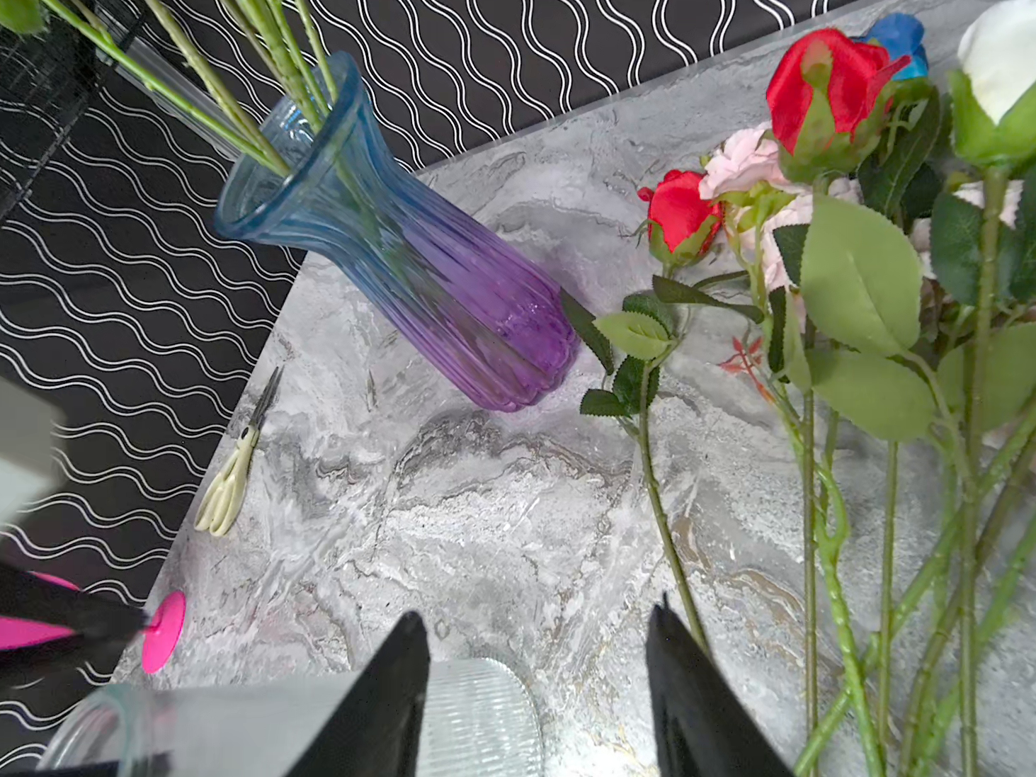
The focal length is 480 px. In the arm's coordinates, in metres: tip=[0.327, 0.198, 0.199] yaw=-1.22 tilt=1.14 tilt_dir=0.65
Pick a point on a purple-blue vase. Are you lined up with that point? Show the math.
Purple-blue vase: at (458, 291)
Spot straight below the gripper: (743, 672)
Error right in the image ~ -0.095 m
Error up in the image ~ 0.182 m
Image right, in the arm's axes = (cos(yaw), sin(yaw)) = (cos(-1.22), sin(-1.22)) = (0.344, -0.939)
Image up, in the arm's axes = (-sin(yaw), cos(yaw)) = (0.939, 0.344)
Move = error right * image right + error up * image up = -0.095 * (0.344, -0.939) + 0.182 * (0.939, 0.344) = (0.138, 0.152) m
New position = tip + move = (0.327, 0.198) + (0.138, 0.152) = (0.465, 0.350) m
Length of the move = sqrt(0.138**2 + 0.152**2) = 0.205 m
Lined up (within 0.02 m)? 0.205 >= 0.02, so no
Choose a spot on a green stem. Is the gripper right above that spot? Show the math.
Green stem: at (647, 459)
Spot straight below the gripper: (743, 672)
Error right in the image ~ -0.030 m
Error up in the image ~ 0.106 m
Image right, in the arm's axes = (cos(yaw), sin(yaw)) = (cos(-1.22), sin(-1.22)) = (0.344, -0.939)
Image up, in the arm's axes = (-sin(yaw), cos(yaw)) = (0.939, 0.344)
Move = error right * image right + error up * image up = -0.030 * (0.344, -0.939) + 0.106 * (0.939, 0.344) = (0.089, 0.065) m
New position = tip + move = (0.327, 0.198) + (0.089, 0.065) = (0.416, 0.263) m
Length of the move = sqrt(0.089**2 + 0.065**2) = 0.110 m
Lined up (within 0.02 m)? 0.110 >= 0.02, so no
